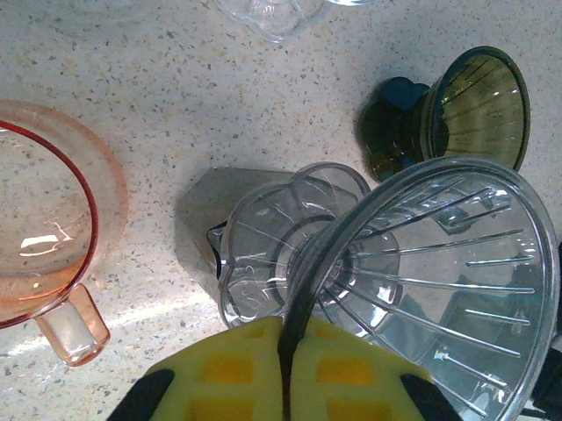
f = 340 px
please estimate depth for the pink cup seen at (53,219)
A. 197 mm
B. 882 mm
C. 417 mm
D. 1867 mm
A

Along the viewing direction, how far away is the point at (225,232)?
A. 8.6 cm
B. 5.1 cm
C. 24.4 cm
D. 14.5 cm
D

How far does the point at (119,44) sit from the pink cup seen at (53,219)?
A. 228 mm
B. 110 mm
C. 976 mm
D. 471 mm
B

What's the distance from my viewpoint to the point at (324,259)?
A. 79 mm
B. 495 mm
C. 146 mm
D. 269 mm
A

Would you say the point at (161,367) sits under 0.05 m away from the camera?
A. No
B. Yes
A

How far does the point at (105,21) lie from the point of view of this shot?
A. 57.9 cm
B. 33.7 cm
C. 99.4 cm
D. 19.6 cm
D

